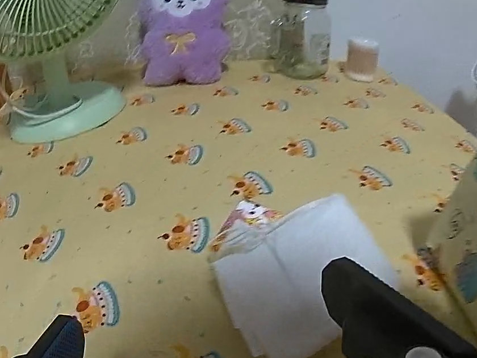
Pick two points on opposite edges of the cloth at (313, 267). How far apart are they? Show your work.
Real size ≈ 9.2 cm
Opposite edges: (231, 322), (369, 231)
Apparent size = √((369 - 231)² + (322 - 231)²) = 165 px
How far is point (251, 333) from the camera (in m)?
0.176
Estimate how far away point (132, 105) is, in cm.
45.8
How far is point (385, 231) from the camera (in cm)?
25.7
